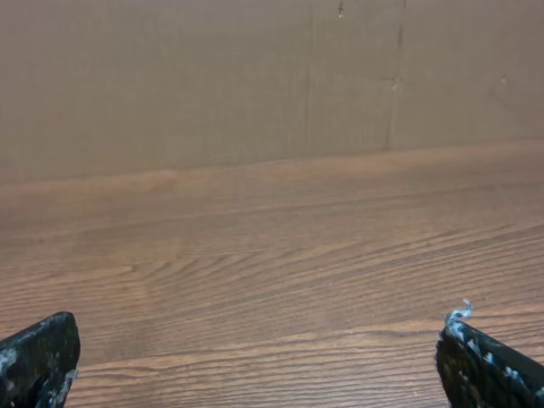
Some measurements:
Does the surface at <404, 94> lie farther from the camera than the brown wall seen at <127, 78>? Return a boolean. True
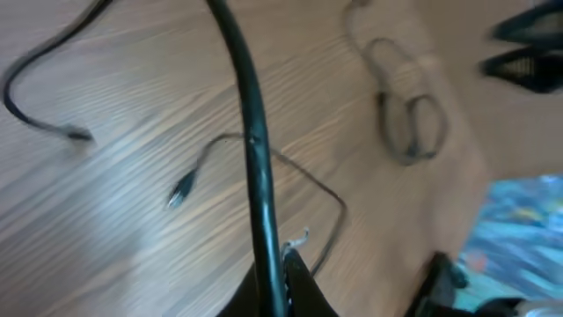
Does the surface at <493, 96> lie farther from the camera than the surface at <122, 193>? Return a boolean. True
